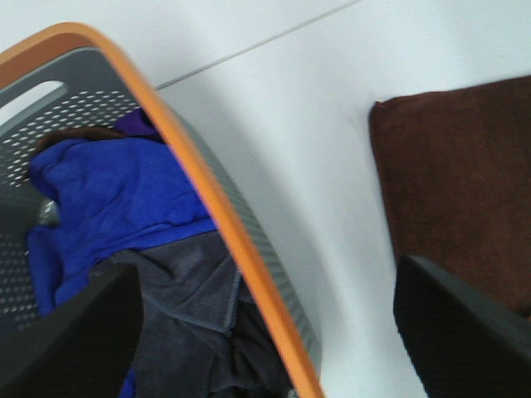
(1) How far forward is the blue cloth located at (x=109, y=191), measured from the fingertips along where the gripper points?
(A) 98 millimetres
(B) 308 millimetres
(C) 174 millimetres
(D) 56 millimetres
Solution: (B) 308 millimetres
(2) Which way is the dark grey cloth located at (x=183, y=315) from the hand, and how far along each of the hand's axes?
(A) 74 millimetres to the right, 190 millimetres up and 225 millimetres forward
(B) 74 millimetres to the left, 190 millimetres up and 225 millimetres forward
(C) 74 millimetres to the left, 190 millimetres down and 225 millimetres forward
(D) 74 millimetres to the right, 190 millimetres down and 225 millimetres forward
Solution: (C) 74 millimetres to the left, 190 millimetres down and 225 millimetres forward
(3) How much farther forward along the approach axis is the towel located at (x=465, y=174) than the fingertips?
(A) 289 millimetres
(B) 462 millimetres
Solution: (A) 289 millimetres
